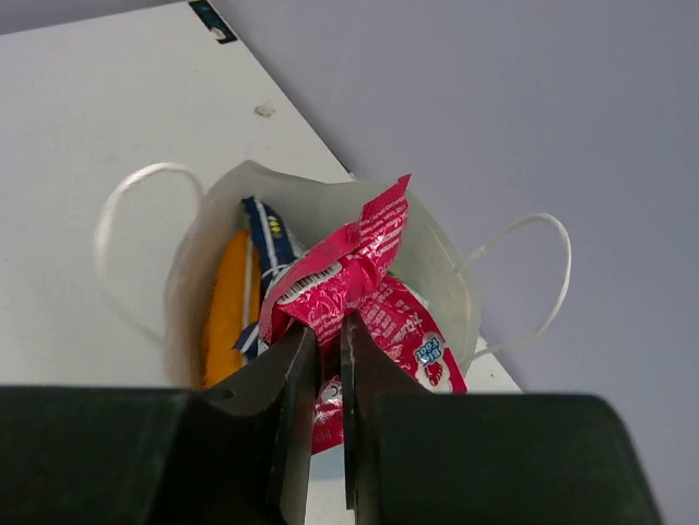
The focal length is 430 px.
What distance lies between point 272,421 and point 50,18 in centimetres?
84.4

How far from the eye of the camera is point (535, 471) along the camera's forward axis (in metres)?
0.030

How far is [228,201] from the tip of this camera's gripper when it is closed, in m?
0.190

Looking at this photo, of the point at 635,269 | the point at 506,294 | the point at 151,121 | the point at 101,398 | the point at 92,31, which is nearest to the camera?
the point at 101,398

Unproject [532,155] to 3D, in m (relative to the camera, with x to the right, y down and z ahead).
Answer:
(0.178, -0.110, 0.414)

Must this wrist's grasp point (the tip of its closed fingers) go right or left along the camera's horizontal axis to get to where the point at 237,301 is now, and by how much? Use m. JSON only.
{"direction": "left", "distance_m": 0.073}

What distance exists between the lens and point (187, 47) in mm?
684

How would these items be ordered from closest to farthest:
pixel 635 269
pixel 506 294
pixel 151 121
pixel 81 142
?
1. pixel 635 269
2. pixel 506 294
3. pixel 81 142
4. pixel 151 121

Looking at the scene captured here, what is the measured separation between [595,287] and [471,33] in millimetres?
276

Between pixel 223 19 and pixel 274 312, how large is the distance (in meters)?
0.784

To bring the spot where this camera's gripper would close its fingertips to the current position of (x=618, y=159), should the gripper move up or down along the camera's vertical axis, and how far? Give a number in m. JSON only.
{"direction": "up", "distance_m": 0.108}

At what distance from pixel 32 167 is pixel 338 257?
1.862ft

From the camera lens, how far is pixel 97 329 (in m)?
0.463

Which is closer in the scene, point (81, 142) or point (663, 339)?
point (663, 339)

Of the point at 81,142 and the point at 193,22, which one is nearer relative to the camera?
the point at 81,142

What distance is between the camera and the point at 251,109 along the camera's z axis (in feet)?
2.169

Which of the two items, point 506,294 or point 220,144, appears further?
point 220,144

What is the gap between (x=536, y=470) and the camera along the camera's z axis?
0.099ft

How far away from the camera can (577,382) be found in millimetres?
496

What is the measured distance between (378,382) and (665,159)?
1.175 ft

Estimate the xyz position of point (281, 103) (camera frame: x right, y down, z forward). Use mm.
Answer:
(-110, -265, 684)

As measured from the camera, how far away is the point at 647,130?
0.329 metres

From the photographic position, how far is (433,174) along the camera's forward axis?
53.3cm

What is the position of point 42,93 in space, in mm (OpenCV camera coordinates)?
(-421, -239, 578)

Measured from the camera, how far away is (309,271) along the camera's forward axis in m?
0.129

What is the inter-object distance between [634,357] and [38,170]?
713 mm

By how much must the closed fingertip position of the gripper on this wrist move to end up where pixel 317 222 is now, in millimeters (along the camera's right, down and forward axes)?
(-20, -55, 202)
